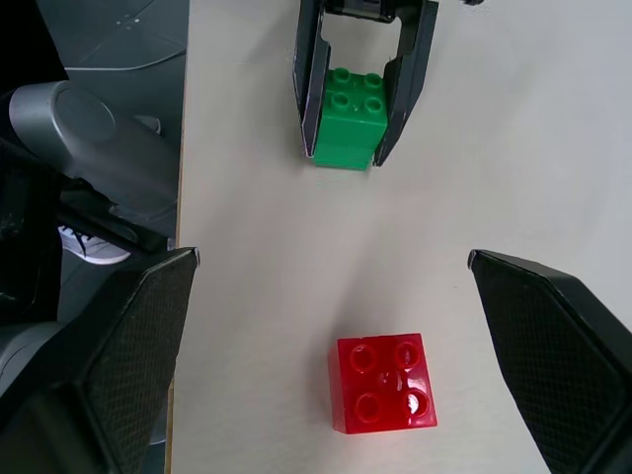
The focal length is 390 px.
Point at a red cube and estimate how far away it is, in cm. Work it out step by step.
Location: (384, 383)
Edge pixels: (378, 336), (385, 431)
Size in the image = √((385 − 378)² + (431 − 336)²) = 95 px
True size ≈ 3.0 cm
Distance from the camera = focal length × true size ÷ size in the image = 390 × 3.0 ÷ 95 = 12.3 cm
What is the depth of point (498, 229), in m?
0.192
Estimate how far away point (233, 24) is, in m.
0.250
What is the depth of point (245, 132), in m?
0.210
